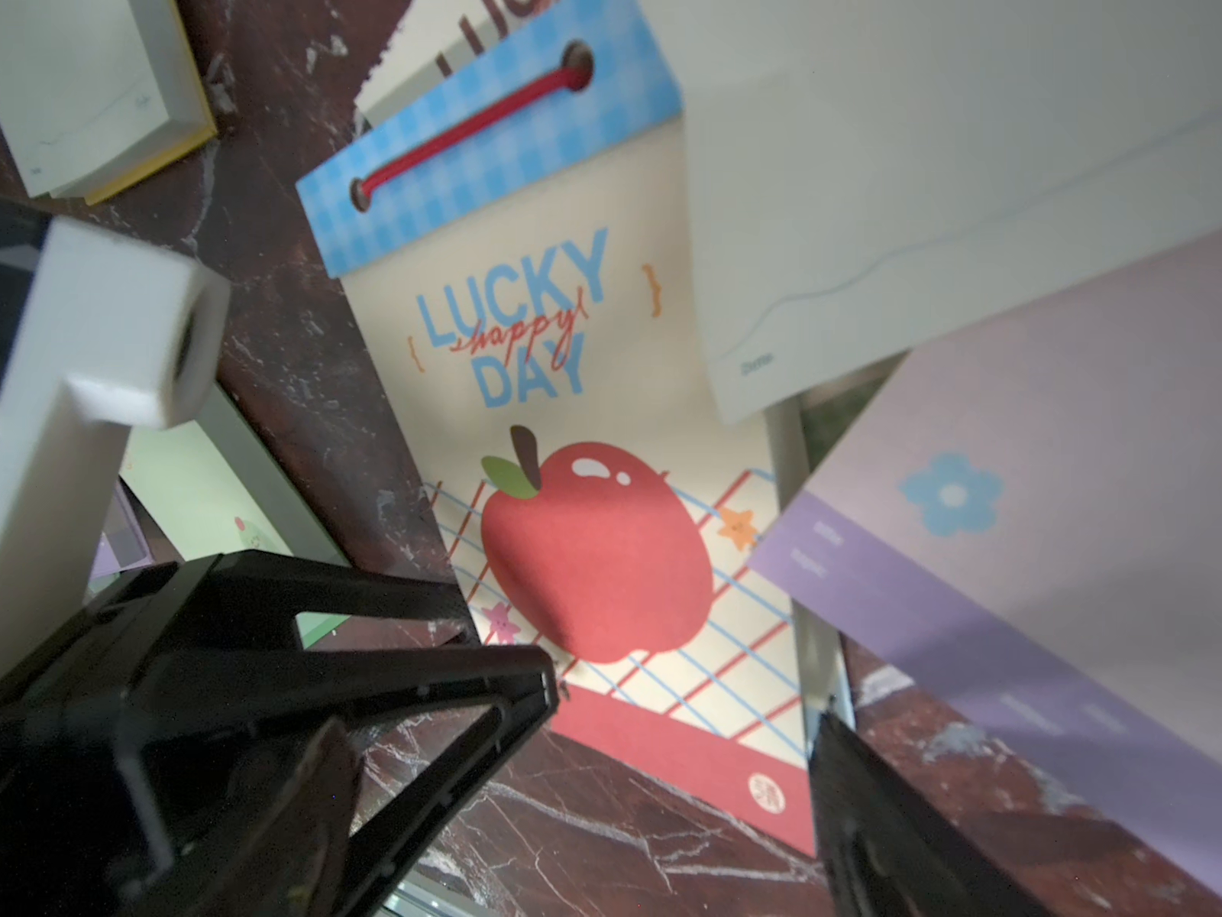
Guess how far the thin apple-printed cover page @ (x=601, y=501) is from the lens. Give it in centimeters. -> It's about 11.0 cm away.
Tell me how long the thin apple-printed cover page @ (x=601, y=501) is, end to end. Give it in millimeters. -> About 140 mm, I think.
